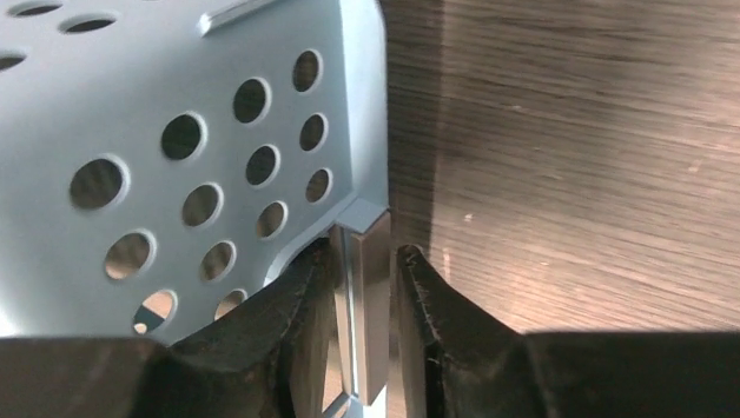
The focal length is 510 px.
Of pixel (114, 211) and pixel (411, 114), nearest the camera position is pixel (114, 211).
Relative to the camera, pixel (171, 297) sits at a depth of 104 millimetres.
The distance between the lens and pixel (286, 346) is 76 millimetres.
